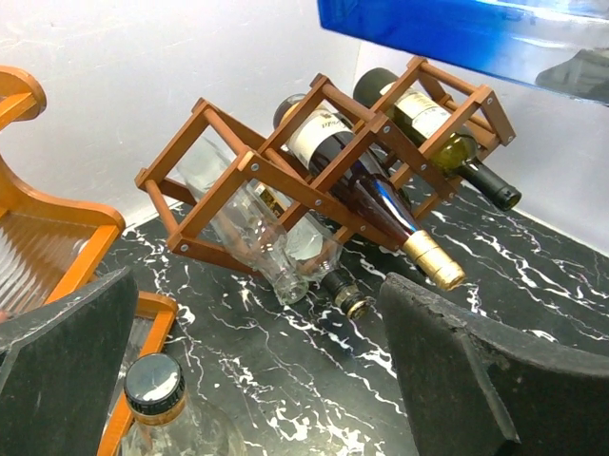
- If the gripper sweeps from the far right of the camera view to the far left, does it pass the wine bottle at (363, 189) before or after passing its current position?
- Before.
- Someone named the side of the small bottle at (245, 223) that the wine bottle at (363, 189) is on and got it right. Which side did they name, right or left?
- Right.
